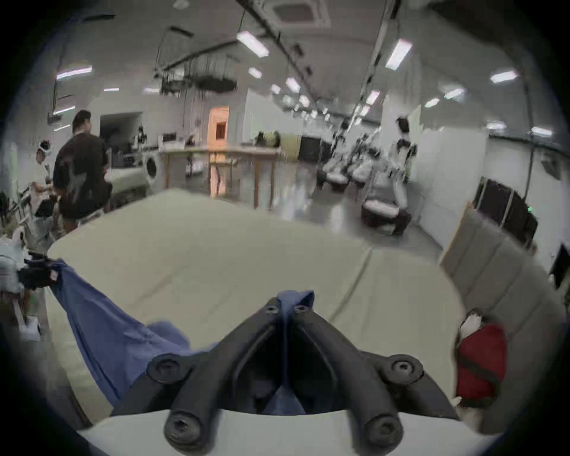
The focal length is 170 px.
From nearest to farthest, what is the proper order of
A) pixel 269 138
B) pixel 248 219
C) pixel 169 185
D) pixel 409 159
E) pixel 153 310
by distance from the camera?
pixel 153 310, pixel 248 219, pixel 409 159, pixel 169 185, pixel 269 138

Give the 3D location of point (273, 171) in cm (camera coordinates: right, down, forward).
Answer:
(-16.5, -79.7, 227.3)

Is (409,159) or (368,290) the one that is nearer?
(368,290)

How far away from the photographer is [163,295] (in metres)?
0.374

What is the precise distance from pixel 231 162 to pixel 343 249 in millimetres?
2751

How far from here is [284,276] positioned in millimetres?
532

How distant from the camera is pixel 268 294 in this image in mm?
459

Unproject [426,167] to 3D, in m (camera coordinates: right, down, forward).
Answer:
(2.543, -1.100, 2.203)

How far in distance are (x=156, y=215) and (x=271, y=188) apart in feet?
5.816

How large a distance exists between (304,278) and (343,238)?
37.0 centimetres

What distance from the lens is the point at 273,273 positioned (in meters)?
0.538

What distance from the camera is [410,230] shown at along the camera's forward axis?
7.305 ft

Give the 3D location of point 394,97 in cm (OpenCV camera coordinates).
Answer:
(340.3, -407.0, 342.0)

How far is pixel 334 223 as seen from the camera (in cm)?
211.7

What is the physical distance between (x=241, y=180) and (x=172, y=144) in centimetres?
172.6

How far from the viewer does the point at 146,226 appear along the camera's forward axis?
2.176 feet

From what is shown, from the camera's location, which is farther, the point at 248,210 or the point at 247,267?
the point at 248,210

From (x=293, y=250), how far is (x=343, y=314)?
32.5 centimetres

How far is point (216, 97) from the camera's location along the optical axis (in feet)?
18.363

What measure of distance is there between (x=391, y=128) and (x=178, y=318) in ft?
19.853

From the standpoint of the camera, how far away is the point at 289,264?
23.11 inches

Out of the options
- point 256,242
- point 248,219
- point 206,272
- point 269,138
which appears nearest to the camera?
point 206,272

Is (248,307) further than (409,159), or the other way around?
(409,159)
